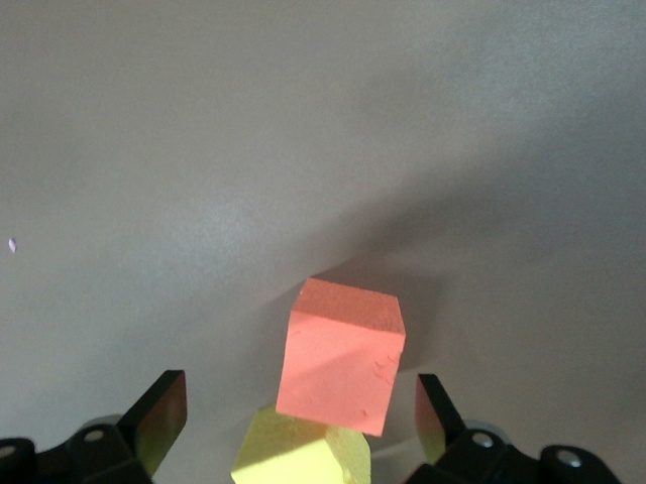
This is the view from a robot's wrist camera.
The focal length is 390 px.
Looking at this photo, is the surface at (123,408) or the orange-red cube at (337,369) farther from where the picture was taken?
The surface at (123,408) is deeper.
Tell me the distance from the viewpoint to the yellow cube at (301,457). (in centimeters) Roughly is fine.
22 cm.
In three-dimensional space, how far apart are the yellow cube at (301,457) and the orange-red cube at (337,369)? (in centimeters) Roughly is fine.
About 6 cm apart.
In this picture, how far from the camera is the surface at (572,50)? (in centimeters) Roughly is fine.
21 cm, roughly.
